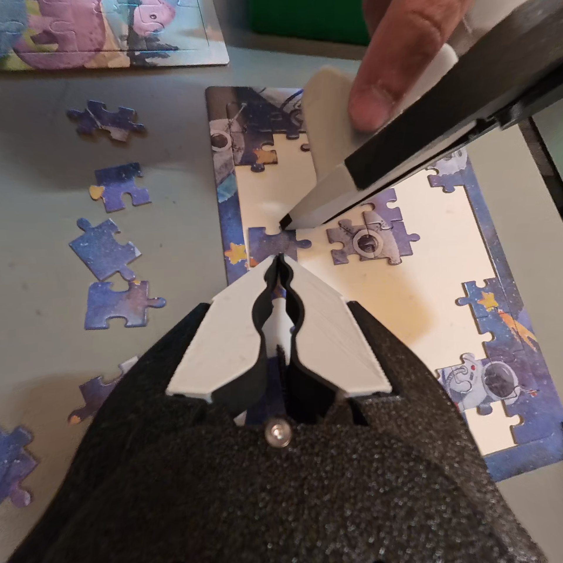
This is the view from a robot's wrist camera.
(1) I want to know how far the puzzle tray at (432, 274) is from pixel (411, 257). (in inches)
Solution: The distance is about 0.8 in.
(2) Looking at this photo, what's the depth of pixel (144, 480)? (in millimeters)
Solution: Pixel (144, 480) sits about 44 mm away.
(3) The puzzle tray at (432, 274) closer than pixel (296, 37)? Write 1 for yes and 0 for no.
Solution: 1
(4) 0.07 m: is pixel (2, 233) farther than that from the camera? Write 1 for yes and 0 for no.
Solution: 1
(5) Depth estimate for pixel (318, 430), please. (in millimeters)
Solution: I'd say 52 mm.
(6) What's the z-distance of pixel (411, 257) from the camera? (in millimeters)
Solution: Roughly 176 mm from the viewpoint.
